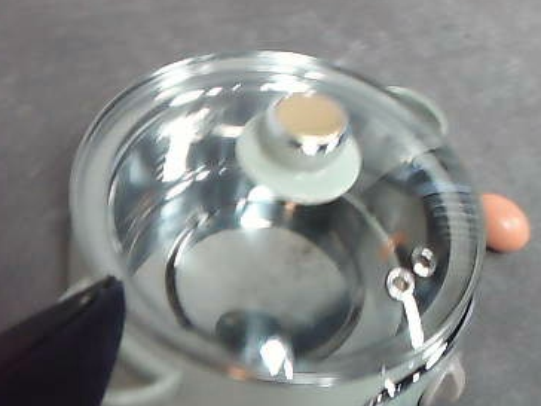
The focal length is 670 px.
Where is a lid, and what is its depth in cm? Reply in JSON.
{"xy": [321, 258], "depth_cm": 51.3}
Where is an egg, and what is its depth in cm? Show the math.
Pixel: (507, 223)
Edge pixels: (503, 197), (510, 250)
Apparent span = √((510 − 503)² + (250 − 197)²) = 53 px
Real span ≈ 4.5 cm
Depth = focal length × real span ÷ apparent span = 670 × 4.5 ÷ 53 = 56.9 cm
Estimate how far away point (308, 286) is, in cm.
49.3
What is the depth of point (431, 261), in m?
0.424
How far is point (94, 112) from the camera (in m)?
0.578
